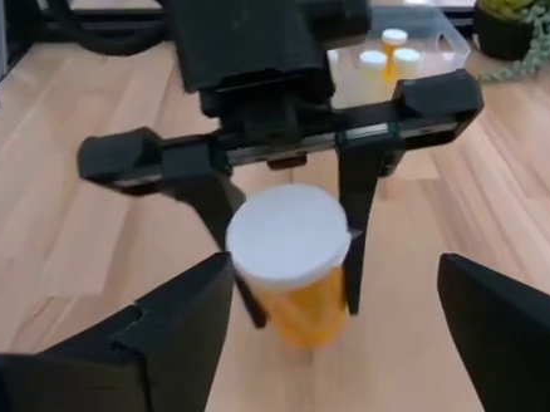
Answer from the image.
The estimated width of the small medicine bottle seen at (289,239) is 4.1 centimetres.
Measured in 3D, the distance from the small medicine bottle seen at (289,239) to the small green potted plant seen at (519,21) is 50.9 centimetres.
Of the small medicine bottle seen at (289,239) and the small green potted plant seen at (519,21), the more distant from the viewpoint is the small green potted plant.
